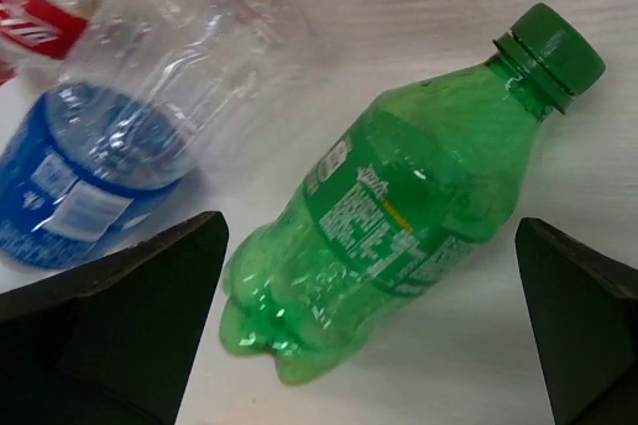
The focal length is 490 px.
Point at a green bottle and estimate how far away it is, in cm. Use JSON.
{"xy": [419, 182], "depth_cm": 14.2}
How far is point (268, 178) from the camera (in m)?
0.230
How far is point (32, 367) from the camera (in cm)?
7.1
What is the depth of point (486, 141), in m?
0.147
